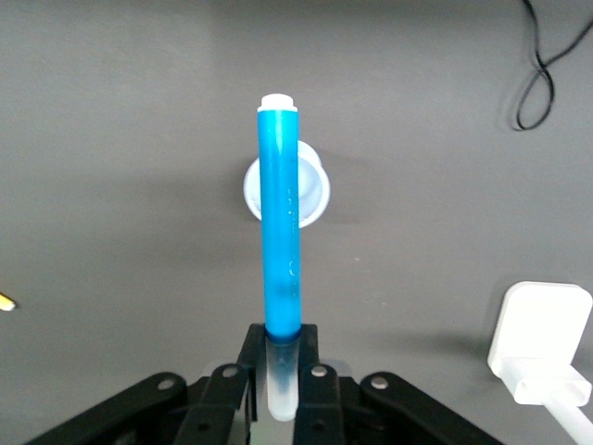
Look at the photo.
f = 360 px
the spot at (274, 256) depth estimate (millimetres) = 142
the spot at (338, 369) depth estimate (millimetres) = 597
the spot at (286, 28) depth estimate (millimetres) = 429
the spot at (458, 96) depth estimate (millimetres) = 448
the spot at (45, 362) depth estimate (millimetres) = 612
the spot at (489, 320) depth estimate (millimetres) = 552
